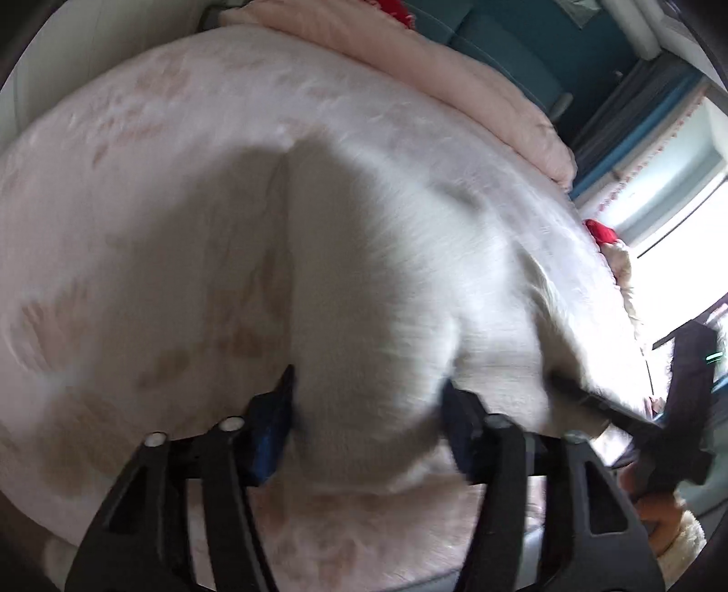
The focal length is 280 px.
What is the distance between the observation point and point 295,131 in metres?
0.251

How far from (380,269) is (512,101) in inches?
54.28

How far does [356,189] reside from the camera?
0.442ft

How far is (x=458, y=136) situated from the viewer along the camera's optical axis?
1.809 feet

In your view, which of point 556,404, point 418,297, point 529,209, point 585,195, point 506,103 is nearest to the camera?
point 418,297

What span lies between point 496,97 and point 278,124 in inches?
39.37

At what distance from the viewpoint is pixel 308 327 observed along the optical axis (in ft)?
0.356

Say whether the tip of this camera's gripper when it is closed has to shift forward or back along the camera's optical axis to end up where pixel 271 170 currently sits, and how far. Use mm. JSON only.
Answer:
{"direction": "forward", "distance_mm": 74}

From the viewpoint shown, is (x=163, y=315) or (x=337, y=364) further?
(x=163, y=315)

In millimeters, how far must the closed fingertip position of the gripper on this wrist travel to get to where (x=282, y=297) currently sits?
62

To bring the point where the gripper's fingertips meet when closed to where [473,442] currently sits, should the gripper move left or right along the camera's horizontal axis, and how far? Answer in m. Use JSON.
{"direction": "right", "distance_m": 0.032}

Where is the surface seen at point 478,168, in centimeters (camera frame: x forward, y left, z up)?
(49.0, -23.3, 26.2)

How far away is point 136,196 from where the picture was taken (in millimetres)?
134

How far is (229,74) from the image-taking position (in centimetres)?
26.5

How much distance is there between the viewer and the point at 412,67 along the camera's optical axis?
0.609m

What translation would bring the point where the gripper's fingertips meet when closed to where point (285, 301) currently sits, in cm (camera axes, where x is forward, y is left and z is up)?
(2.4, 4.3, 3.3)

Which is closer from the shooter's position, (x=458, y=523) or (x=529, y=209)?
(x=458, y=523)

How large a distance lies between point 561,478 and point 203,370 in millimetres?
145

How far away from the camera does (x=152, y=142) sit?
15.9 cm

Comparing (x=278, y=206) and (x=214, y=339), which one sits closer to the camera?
(x=214, y=339)

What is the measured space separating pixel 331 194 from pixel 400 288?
7.0 centimetres

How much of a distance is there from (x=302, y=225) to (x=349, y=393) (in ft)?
0.303

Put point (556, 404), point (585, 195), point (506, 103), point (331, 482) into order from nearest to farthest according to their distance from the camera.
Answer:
point (331, 482)
point (556, 404)
point (506, 103)
point (585, 195)

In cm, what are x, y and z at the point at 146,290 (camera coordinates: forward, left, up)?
(11.7, 11.4, 0.4)

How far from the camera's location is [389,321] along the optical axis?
0.322 feet

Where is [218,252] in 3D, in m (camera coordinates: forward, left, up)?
(0.150, 0.085, 0.027)

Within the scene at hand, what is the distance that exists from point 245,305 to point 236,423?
0.081 metres
